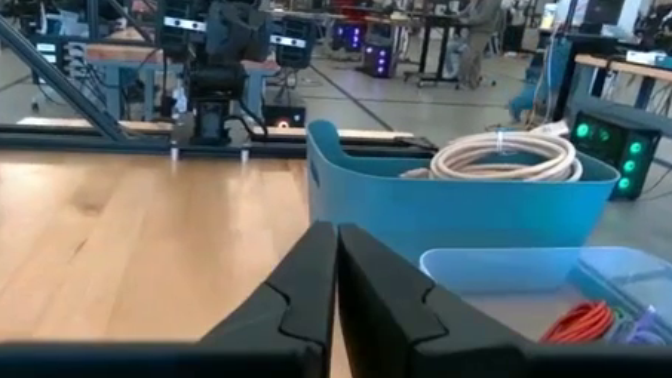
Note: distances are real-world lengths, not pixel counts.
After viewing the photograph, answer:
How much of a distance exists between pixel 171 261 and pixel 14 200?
9.23 inches

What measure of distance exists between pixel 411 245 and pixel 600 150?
336.3 cm

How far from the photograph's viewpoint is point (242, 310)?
67 mm

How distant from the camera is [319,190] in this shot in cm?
43.6

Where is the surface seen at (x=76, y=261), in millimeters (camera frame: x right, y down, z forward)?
(-240, 67, 428)

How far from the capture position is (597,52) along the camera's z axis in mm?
3783

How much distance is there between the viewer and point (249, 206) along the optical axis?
583mm

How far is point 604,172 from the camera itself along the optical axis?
46.9 centimetres

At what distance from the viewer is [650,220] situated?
2971mm

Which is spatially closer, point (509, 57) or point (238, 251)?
point (238, 251)

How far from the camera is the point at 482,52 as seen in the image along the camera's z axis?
5.16 m

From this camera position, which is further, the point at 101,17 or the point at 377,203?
the point at 101,17

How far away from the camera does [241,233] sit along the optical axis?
517 mm

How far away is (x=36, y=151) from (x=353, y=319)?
2.437 ft

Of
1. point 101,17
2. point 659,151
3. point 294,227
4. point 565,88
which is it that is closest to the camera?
point 294,227

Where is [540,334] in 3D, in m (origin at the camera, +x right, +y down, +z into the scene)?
(0.154, 0.110, 0.386)

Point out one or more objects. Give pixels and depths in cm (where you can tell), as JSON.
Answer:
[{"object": "bin", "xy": [459, 199], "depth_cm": 39.7}, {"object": "clear box", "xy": [562, 297]}]

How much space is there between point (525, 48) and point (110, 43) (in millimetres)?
4496
